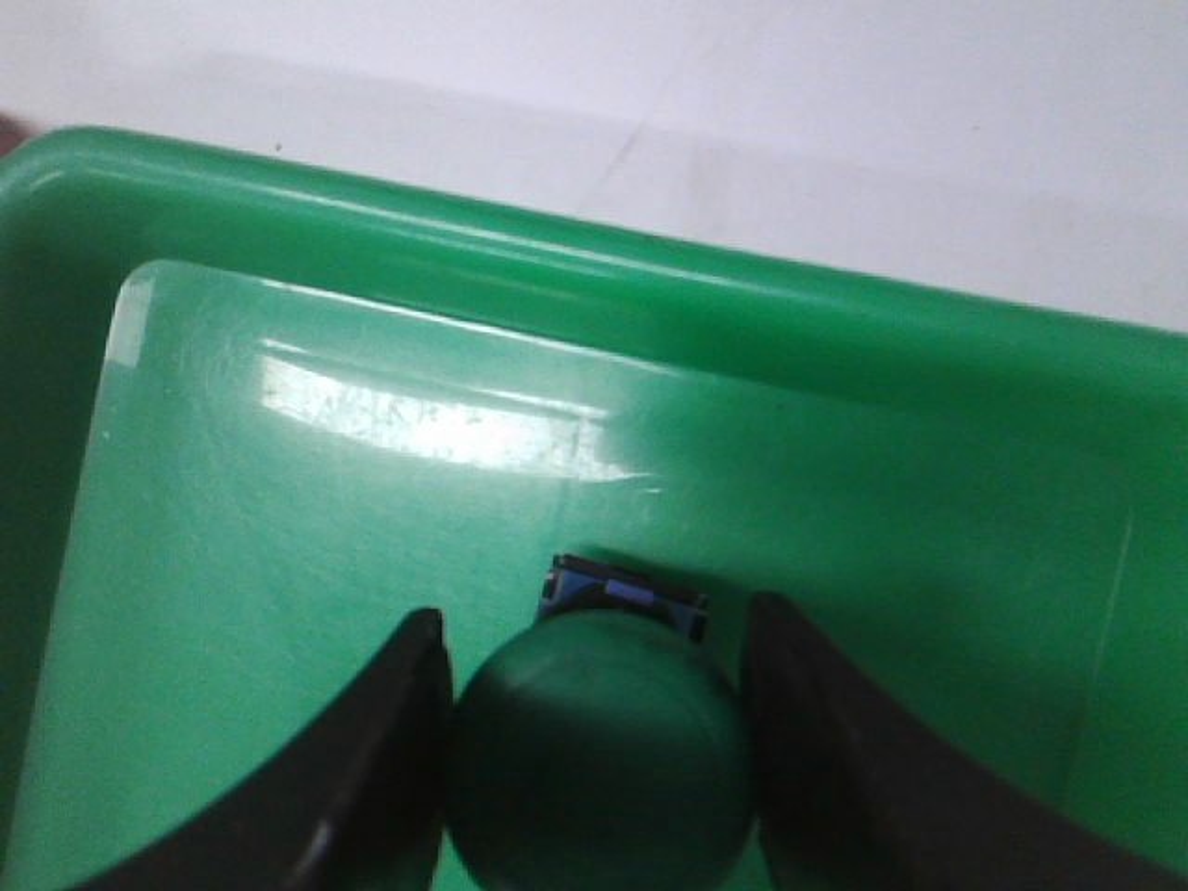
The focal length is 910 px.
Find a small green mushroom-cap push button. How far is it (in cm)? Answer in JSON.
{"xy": [600, 761], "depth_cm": 10.5}
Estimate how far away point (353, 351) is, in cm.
19.4
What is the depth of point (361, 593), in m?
0.193
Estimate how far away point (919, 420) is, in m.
0.181
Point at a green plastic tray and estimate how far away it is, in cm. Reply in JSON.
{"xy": [381, 394], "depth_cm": 19.3}
